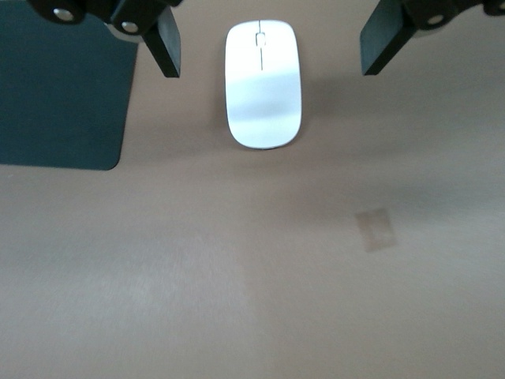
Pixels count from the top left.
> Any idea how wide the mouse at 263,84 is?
Approximately 5.9 cm
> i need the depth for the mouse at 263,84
Approximately 23.9 cm
